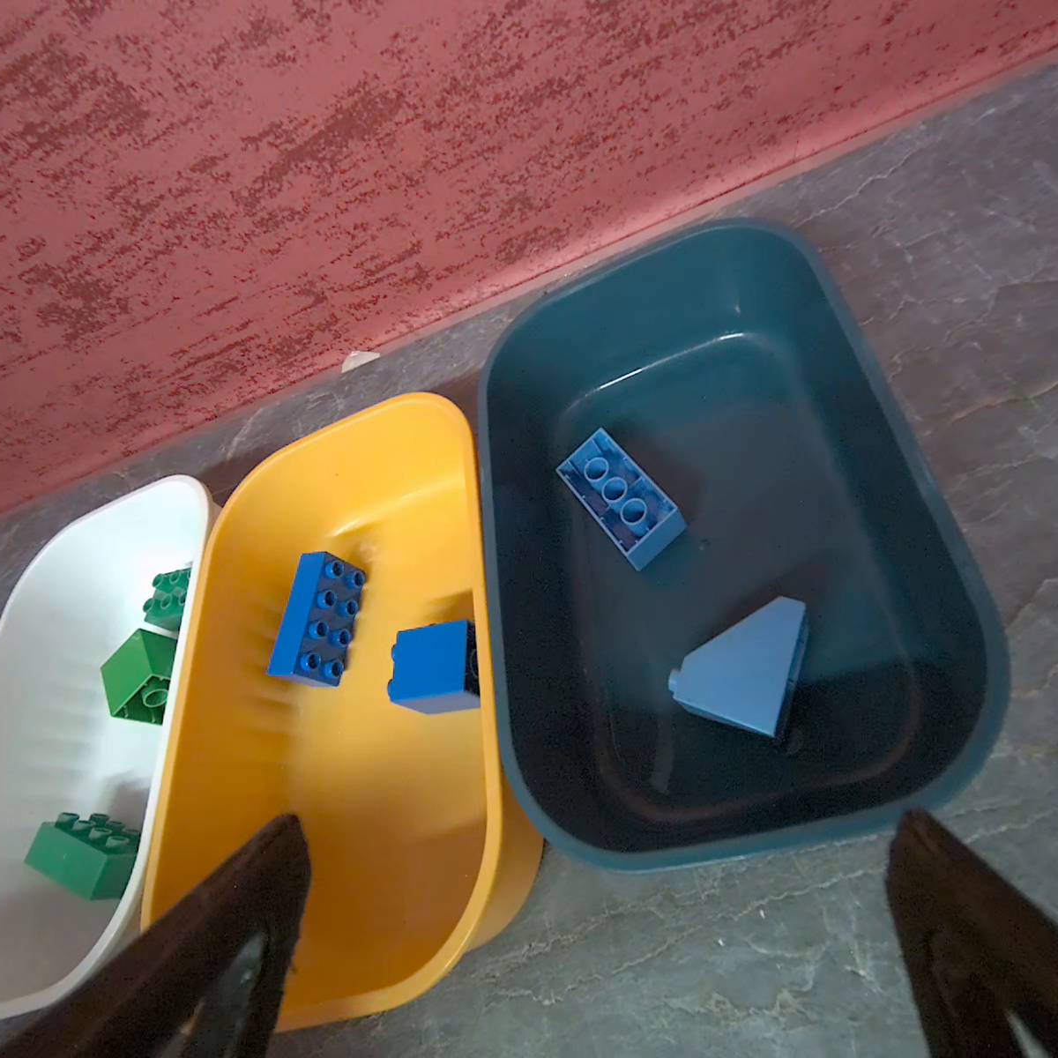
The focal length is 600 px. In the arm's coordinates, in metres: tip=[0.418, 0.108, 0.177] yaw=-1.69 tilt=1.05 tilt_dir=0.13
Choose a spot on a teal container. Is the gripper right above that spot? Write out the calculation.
Teal container: at (808, 413)
Spot straight below the gripper: (714, 865)
Gap right in the image ≈ 0.053 m
Gap up in the image ≈ 0.180 m
Image right, in the arm's axes = (cos(yaw), sin(yaw)) = (cos(-1.69), sin(-1.69)) = (-0.119, -0.993)
Image up, in the arm's axes = (-sin(yaw), cos(yaw)) = (0.993, -0.119)
Move = gap right × image right + gap up × image up = 0.053 × (-0.119, -0.993) + 0.180 × (0.993, -0.119) = (0.172, -0.074) m
New position = tip + move = (0.418, 0.108) + (0.172, -0.074) = (0.590, 0.034) m
Length of the move = √(0.172² + (-0.074)²) = 0.187 m
Lined up (within 0.02 m)? 0.187 ≥ 0.02, so no
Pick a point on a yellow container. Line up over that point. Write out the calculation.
Yellow container: at (376, 825)
Spot straight below the gripper: (714, 865)
Gap right in the image ≈ -0.173 m
Gap up in the image ≈ 0.019 m
Image right, in the arm's axes = (cos(yaw), sin(yaw)) = (cos(-1.69), sin(-1.69)) = (-0.119, -0.993)
Image up, in the arm's axes = (-sin(yaw), cos(yaw)) = (0.993, -0.119)
Move = gap right × image right + gap up × image up = -0.173 × (-0.119, -0.993) + 0.019 × (0.993, -0.119) = (0.039, 0.170) m
New position = tip + move = (0.418, 0.108) + (0.039, 0.170) = (0.457, 0.278) m
Length of the move = √(0.039² + 0.170²) = 0.174 m
Lined up before moving (within 0.02 m)? 0.174 ≥ 0.02, so no
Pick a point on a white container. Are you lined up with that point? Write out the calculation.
White container: at (27, 733)
Spot straight below the gripper: (714, 865)
Gap right in the image ≈ -0.403 m
Gap up in the image ≈ 0.069 m
Image right, in the arm's axes = (cos(yaw), sin(yaw)) = (cos(-1.69), sin(-1.69)) = (-0.119, -0.993)
Image up, in the arm's axes = (-sin(yaw), cos(yaw)) = (0.993, -0.119)
Move = gap right × image right + gap up × image up = -0.403 × (-0.119, -0.993) + 0.069 × (0.993, -0.119) = (0.116, 0.392) m
New position = tip + move = (0.418, 0.108) + (0.116, 0.392) = (0.534, 0.500) m
Length of the move = √(0.116² + 0.392²) = 0.409 m
Lined up (within 0.02 m)? 0.409 ≥ 0.02, so no
